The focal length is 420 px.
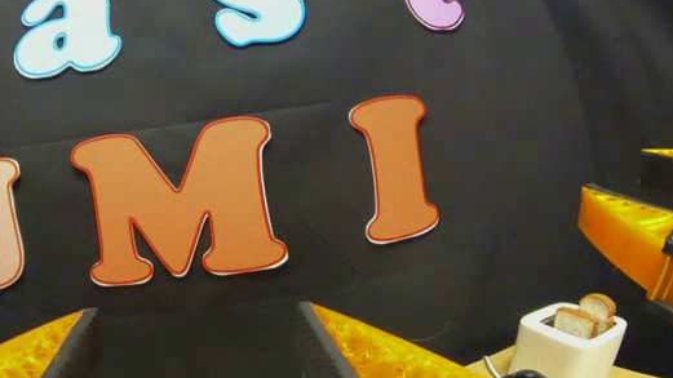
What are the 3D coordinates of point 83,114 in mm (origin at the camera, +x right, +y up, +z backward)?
(-453, 151, -631)

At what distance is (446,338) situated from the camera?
851 millimetres

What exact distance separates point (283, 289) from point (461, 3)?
0.81m

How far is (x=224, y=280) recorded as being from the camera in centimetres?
71.3

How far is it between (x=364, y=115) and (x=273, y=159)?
19.9cm

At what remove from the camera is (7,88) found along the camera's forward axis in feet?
1.93

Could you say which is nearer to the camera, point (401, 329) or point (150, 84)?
point (150, 84)

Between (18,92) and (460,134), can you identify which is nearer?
(18,92)

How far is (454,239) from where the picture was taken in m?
0.84

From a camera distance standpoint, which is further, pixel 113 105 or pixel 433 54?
pixel 433 54

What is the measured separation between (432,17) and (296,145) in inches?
18.40

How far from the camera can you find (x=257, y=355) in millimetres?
753

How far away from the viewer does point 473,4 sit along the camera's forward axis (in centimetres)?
87.7

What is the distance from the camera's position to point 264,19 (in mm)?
723

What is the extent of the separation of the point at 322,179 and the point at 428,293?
35.7 centimetres

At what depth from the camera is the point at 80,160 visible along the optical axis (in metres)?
0.62

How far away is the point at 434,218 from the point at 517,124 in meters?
0.32

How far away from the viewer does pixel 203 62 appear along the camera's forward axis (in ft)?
2.26

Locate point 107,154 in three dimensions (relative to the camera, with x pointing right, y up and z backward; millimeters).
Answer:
(-395, 64, -635)

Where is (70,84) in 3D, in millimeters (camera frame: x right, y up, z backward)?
(-488, 220, -626)

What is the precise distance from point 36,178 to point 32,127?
116 mm
